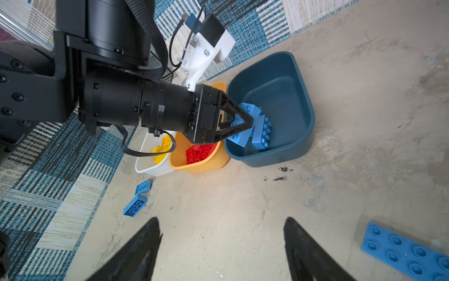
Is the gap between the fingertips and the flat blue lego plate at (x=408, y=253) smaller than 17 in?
Yep
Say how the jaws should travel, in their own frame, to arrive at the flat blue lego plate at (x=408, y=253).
7.6 in right, 3.3 in down, 1.4 in forward
